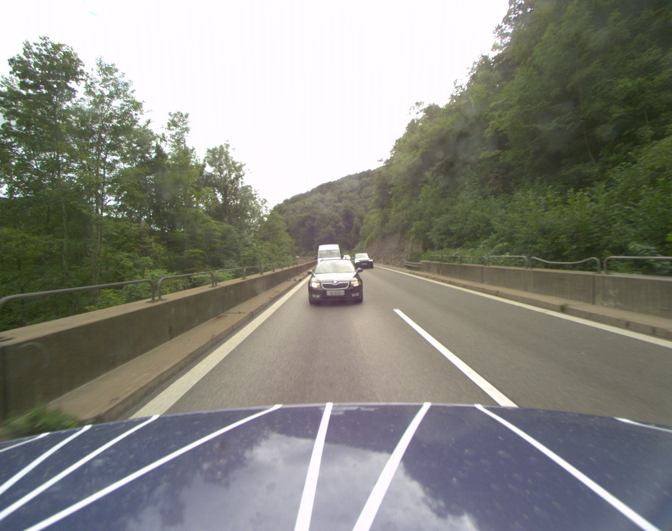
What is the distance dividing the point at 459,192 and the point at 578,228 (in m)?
15.0

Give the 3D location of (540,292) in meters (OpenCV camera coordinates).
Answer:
(5.92, 0.79, 8.56)

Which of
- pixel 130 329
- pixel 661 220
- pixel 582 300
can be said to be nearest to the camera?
pixel 130 329

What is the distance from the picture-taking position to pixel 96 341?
349 centimetres

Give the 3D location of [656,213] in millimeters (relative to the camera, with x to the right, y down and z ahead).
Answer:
(9266, -1524, 8537)

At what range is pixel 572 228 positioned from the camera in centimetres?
1175

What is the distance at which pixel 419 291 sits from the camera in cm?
1212

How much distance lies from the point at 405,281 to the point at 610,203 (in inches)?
372

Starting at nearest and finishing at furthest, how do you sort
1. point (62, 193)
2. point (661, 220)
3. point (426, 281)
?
point (661, 220) < point (426, 281) < point (62, 193)

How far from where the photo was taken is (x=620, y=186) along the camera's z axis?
43.9ft

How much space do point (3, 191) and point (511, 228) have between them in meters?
42.3

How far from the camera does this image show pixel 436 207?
1015 inches

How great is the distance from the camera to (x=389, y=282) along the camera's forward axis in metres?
16.4

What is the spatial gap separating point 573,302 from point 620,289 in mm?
1351

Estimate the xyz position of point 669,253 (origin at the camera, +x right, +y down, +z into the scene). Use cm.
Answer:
(980, -35, 873)

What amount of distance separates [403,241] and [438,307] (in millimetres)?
22224

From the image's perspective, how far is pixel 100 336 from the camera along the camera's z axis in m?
3.56

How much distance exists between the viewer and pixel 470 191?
940 inches

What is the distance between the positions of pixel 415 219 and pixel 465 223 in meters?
5.19

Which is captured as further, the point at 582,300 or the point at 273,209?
the point at 273,209

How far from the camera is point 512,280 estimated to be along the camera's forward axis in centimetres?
980

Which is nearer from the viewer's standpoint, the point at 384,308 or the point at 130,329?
the point at 130,329

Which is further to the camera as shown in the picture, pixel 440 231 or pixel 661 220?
pixel 440 231
